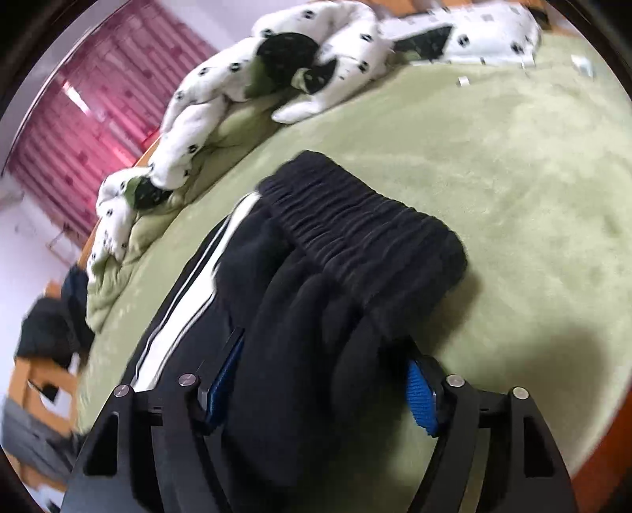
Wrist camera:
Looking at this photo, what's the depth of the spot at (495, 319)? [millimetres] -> 87 millimetres
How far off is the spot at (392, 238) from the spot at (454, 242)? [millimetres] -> 27 millimetres
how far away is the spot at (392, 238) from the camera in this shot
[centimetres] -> 9.8 centimetres
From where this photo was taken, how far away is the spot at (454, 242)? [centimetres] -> 9.0 centimetres
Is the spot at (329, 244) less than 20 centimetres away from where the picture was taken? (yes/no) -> yes
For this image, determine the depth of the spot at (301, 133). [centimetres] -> 39.8 centimetres
